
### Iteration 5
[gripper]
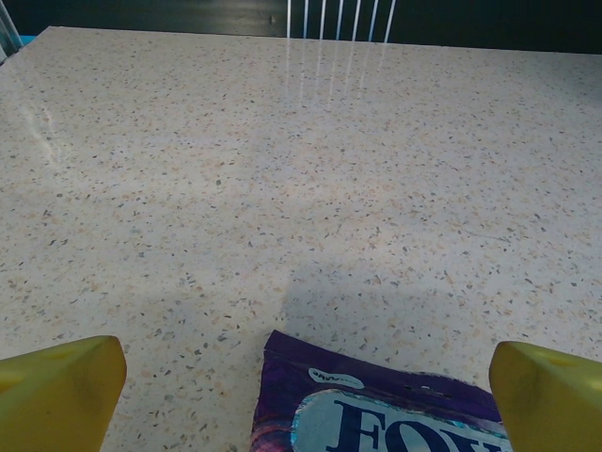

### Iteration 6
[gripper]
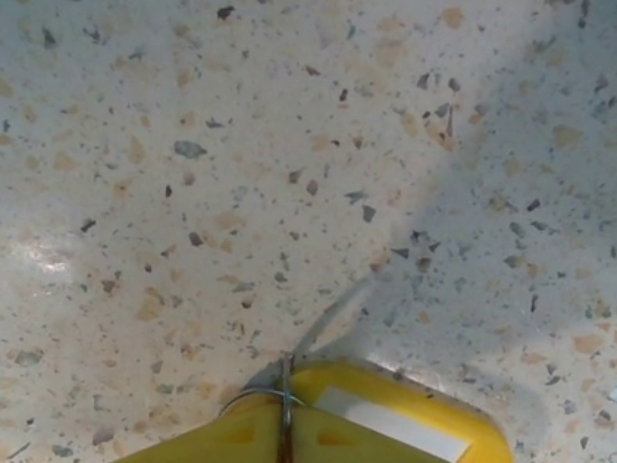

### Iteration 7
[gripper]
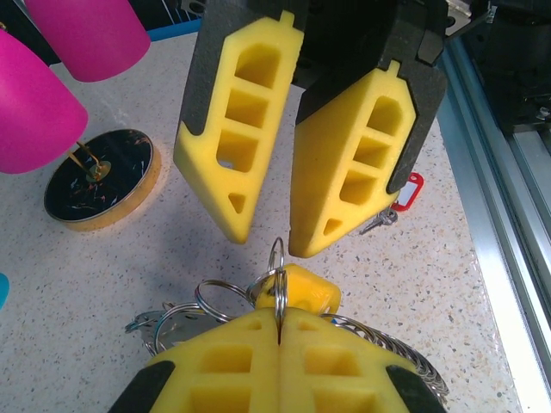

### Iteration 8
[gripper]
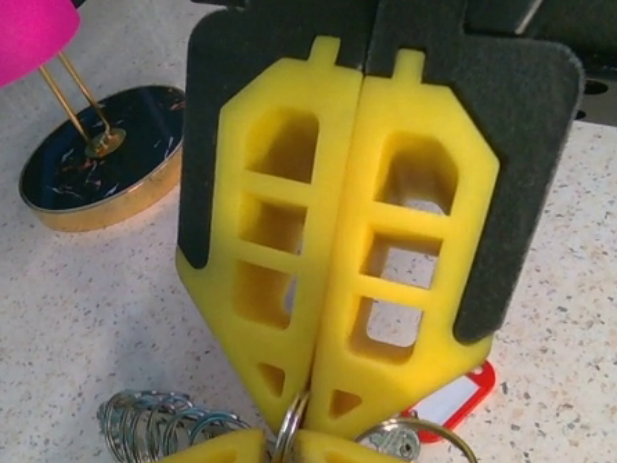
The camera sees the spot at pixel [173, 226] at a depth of 36 centimetres.
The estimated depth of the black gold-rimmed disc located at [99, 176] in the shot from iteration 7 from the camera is 42 centimetres.
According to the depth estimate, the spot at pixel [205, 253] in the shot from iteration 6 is 9 centimetres from the camera.
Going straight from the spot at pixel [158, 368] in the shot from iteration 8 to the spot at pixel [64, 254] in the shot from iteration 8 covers 14 centimetres.
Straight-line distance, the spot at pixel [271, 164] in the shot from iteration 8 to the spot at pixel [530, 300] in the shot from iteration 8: 21 centimetres.
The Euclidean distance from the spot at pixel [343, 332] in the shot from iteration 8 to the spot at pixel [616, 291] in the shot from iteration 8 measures 21 centimetres.
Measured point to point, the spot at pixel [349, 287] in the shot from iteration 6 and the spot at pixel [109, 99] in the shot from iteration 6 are 5 centimetres apart.
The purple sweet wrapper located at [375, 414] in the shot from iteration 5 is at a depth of 13 centimetres.
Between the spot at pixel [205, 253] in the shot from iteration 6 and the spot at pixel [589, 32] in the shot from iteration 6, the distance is 7 centimetres.
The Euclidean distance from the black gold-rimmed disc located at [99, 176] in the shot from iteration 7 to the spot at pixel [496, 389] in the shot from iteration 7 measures 45 centimetres.
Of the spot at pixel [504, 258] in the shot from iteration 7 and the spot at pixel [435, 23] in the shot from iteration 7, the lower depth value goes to the spot at pixel [435, 23] in the shot from iteration 7.
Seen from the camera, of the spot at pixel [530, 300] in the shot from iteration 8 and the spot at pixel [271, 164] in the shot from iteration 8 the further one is the spot at pixel [530, 300] in the shot from iteration 8.
